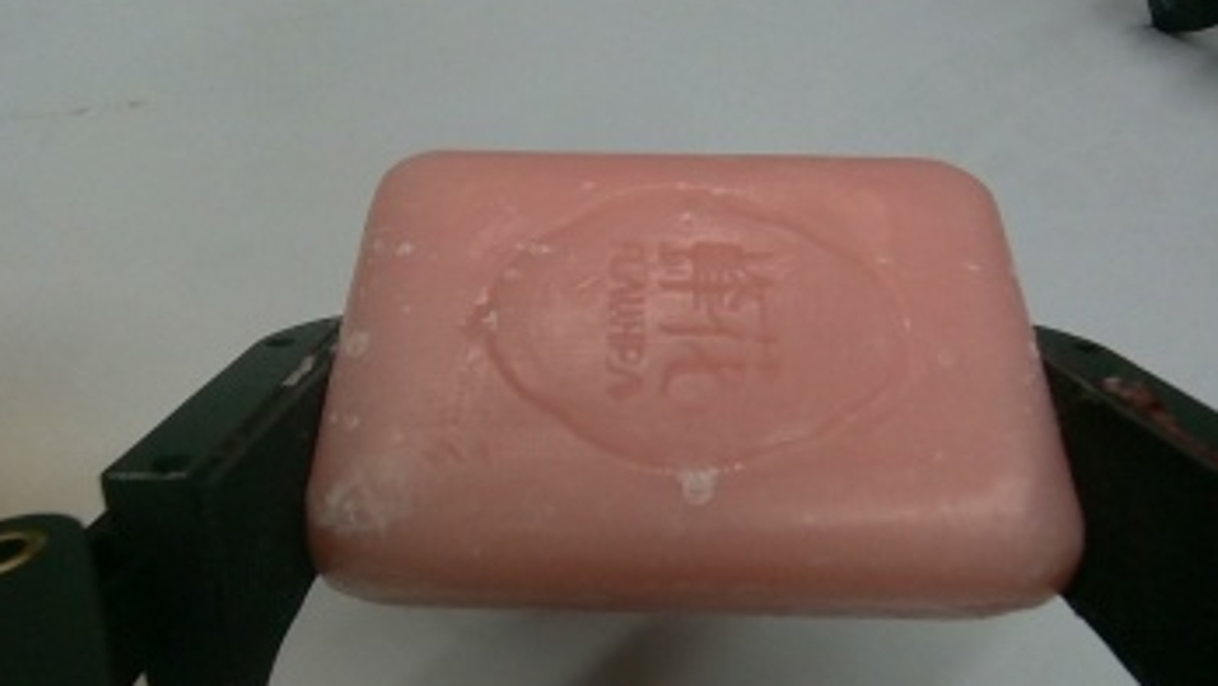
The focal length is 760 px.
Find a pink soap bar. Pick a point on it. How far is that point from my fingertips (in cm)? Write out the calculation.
Where the fingertips would meet: pixel (656, 365), depth ≈ 11.4 cm
Pink soap bar: pixel (691, 400), depth ≈ 7.4 cm
Forward = object depth − fingertip depth = 7.4 − 11.4 = -4.0 cm
Right of the fingertips ≈ 0.0 cm
Down from the fingertips ≈ 0.1 cm
Distance = √(forward² + right² + down²) = √((-4.0)² + 0.0² + 0.1²) = 4.0 cm
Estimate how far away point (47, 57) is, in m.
0.20
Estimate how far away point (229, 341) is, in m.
0.16
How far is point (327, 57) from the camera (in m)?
0.21
